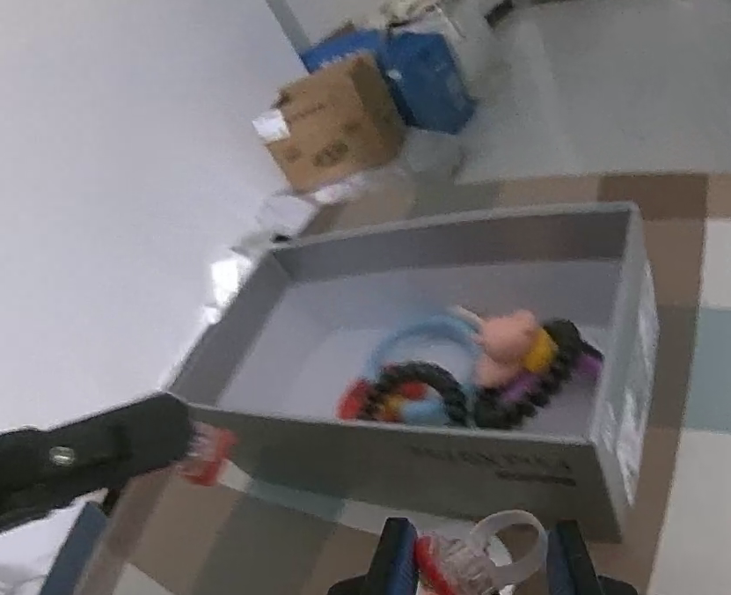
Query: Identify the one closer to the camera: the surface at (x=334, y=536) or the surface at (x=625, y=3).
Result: the surface at (x=334, y=536)
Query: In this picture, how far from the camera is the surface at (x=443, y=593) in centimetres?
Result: approximately 10.4 cm
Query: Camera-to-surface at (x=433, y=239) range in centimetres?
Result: approximately 22.1 cm
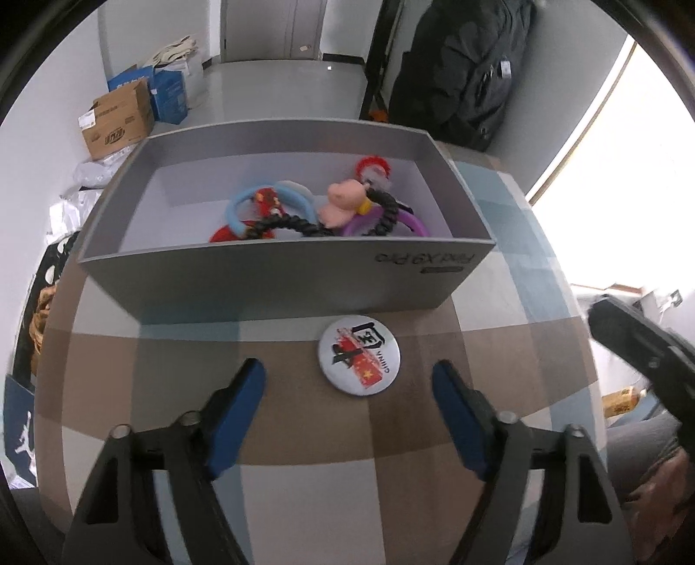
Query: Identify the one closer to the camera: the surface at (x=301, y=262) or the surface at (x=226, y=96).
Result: the surface at (x=301, y=262)
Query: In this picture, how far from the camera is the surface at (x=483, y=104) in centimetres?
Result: approximately 31.0 cm
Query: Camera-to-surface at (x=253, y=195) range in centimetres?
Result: approximately 15.8 cm
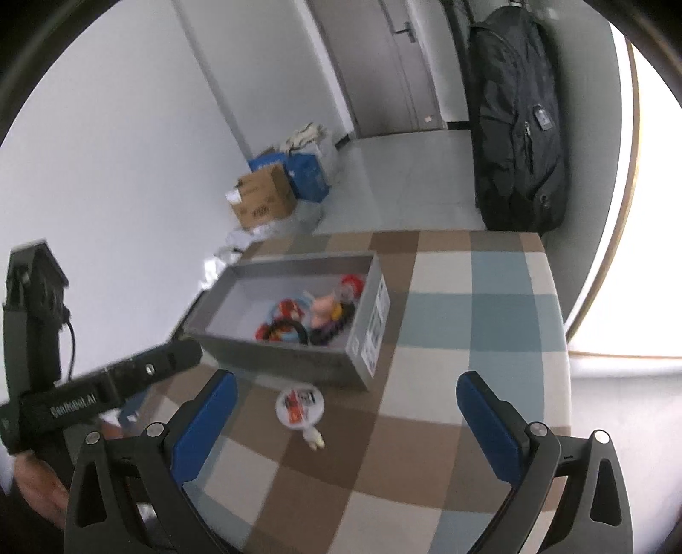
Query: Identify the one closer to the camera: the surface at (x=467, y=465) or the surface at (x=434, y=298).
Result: the surface at (x=467, y=465)
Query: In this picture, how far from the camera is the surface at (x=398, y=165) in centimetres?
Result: approximately 151.0 cm
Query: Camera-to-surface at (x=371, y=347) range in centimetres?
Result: approximately 19.9 cm
